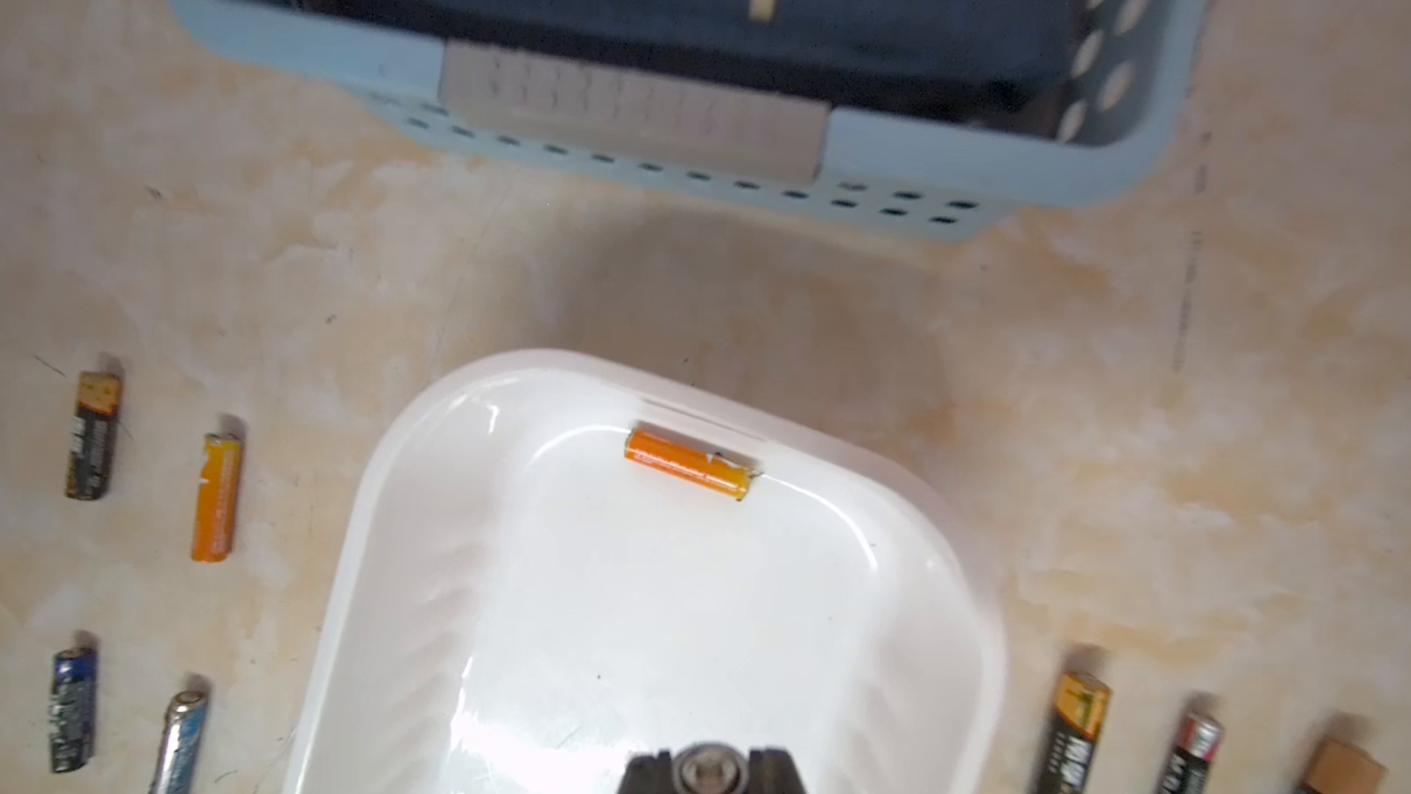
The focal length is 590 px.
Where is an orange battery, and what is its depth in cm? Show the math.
Pixel: (219, 478)
Endpoints: (210, 561), (224, 434)
Size in the image = sqrt((224 - 210)^2 + (561 - 434)^2) = 128 px
Real size ≈ 4.3 cm
Distance from the camera = focal length * real size / size in the image = 590 * 4.3 / 128 = 19.8 cm
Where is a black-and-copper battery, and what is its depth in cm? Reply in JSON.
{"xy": [1082, 694], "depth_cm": 19.3}
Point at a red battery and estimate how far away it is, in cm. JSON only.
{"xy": [712, 771], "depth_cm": 8.3}
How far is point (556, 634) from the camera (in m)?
0.214
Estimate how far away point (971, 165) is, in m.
0.119
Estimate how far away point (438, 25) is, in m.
0.141
